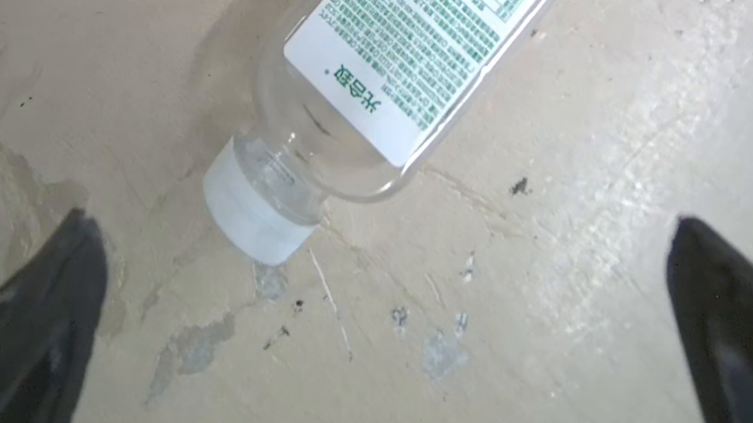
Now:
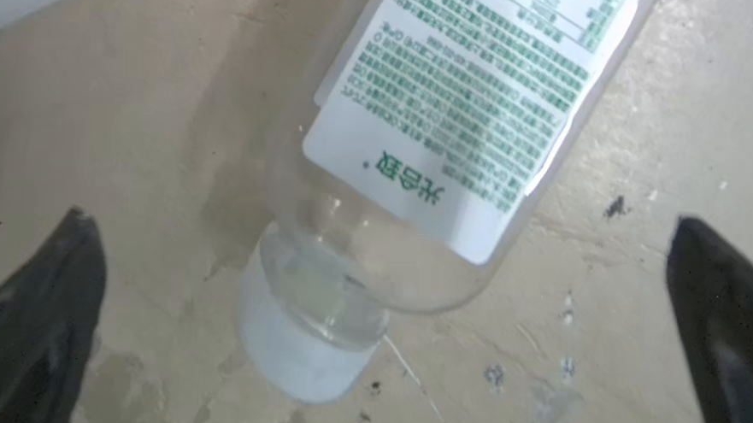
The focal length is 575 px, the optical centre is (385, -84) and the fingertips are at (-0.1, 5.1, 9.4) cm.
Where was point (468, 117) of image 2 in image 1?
[408, 53]
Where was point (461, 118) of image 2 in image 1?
[402, 53]
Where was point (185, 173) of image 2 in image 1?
[183, 87]
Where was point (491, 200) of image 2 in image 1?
[414, 119]
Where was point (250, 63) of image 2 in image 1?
[252, 9]
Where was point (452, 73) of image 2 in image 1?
[401, 17]
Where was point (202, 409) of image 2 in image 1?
[152, 294]
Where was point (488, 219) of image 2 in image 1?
[409, 132]
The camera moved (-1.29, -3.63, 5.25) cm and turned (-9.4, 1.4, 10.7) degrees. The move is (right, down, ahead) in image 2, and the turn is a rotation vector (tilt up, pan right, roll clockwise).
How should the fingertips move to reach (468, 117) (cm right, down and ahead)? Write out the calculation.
Match in image 1: (408, 53)
Lens distortion: small
Without the rotation = (408, 53) rotated by (9.4, -1.4, -10.7) degrees = (409, -48)
Disparity in y = -48 - 117 = -165 px
Pixels from centre = -48 - (-84) = 36 px
Depth = (focal length * move down - pixels from centre * move ahead) / disparity = (575 * (-3.63) - 36 * 5.25) / (-165) = (-2087.25 - 189) / (-165) = -2276.25 / (-165) = 13.8 cm
Right of the camera: about 2.0 cm
Down from the camera: about 4.5 cm
From the fingertips = (right, down, depth) - fingertips = (2.0, 4.5, 13.8) - (-0.1, 5.1, 9.4) = (2.1, -0.6, 4.4) cm
Between the fingers? no
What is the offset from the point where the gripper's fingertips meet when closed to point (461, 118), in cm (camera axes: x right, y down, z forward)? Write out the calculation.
Match in image 1: (402, 53)
Lens distortion: small
Without the rotation = (402, 53) rotated by (9.4, -1.4, -10.7) degrees = (404, -47)
Disparity in y = -47 - 118 = -165 px
Pixels from centre = -47 - (-84) = 37 px
Depth = (focal length * move down - pixels from centre * move ahead) / disparity = (575 * (-3.63) - 37 * 5.25) / (-165) = (-2087.25 - 194.25) / (-165) = -2281.5 / (-165) = 13.8 cm
Right of the camera: about 1.8 cm
Down from the camera: about 4.6 cm
From the fingertips = (right, down, depth) - fingertips = (1.8, 4.6, 13.8) - (-0.1, 5.1, 9.4) = (1.9, -0.5, 4.4) cm
Between the fingers? no
